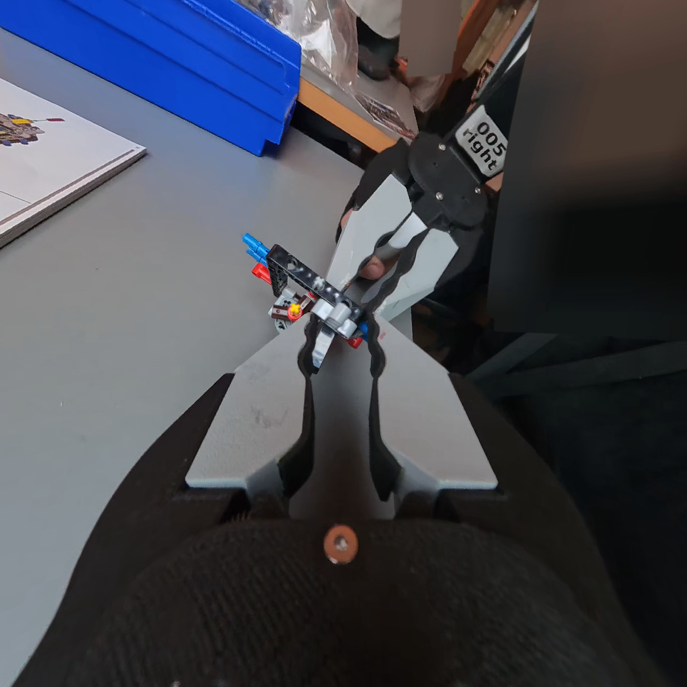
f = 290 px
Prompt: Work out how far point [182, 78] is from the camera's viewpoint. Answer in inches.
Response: 12.4 inches.

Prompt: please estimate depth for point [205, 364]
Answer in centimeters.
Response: 17.5 centimeters.

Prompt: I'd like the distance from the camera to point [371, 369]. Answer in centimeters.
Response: 11.2 centimeters.

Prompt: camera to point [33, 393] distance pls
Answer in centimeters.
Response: 13.0 centimeters.

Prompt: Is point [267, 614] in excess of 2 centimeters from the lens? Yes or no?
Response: Yes.

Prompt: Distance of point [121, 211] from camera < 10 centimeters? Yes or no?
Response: No.

